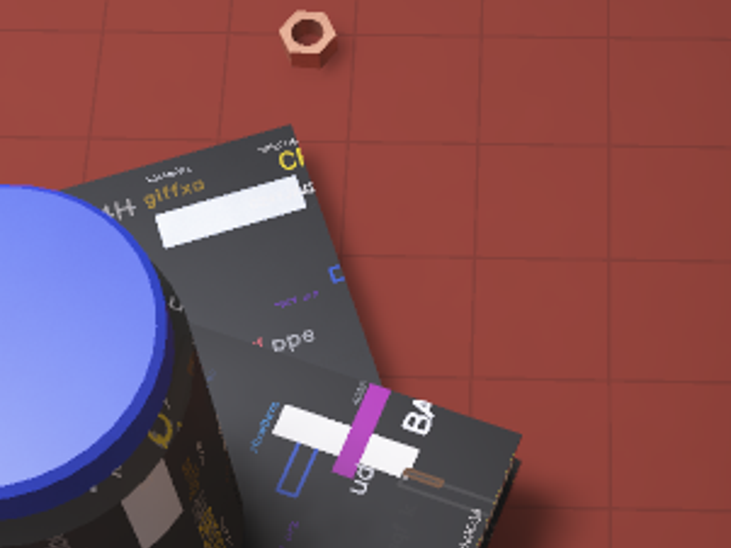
depth of the jar at <32, 427>
Answer in a sentence.
The jar at <32, 427> is at a depth of 42.3 centimetres.
Would you say pixel <214, 362> lies more than 80 centimetres from where the camera is?
no
How much distance separates the camera from pixel <603, 168>? Answer in a sentence.
The distance from the camera to pixel <603, 168> is 62.8 centimetres.
Report the depth value at pixel <666, 134>. Answer in a sentence.
The camera sees pixel <666, 134> at a depth of 63.3 centimetres.
Find the depth of pixel <343, 520>. Answer in a sentence.
The distance from the camera to pixel <343, 520> is 53.9 centimetres.
Taking depth into account, what's the distance between the nut at <304, 27> and pixel <666, 134>? Answer in a sentence.
Pixel <666, 134> lies at a distance from the nut at <304, 27> of about 12.2 centimetres.
Please estimate how far the jar at <32, 427> lies from pixel <183, 23>. Answer in a sentence.
The estimated distance from pixel <183, 23> to the jar at <32, 427> is 26.8 centimetres.
